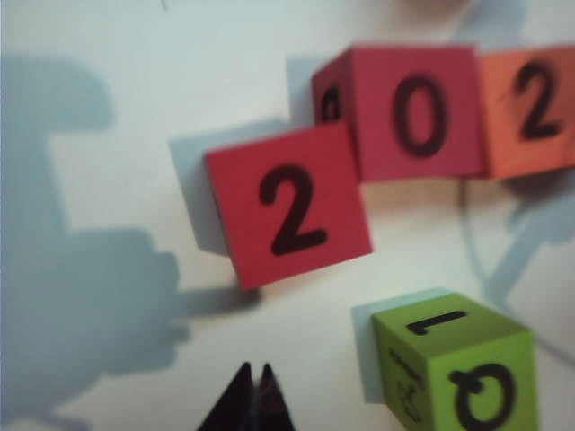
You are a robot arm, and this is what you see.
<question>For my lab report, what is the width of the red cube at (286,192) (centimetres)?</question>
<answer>About 4.9 centimeters.</answer>
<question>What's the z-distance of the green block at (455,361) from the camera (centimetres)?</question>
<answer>About 16.4 centimeters.</answer>
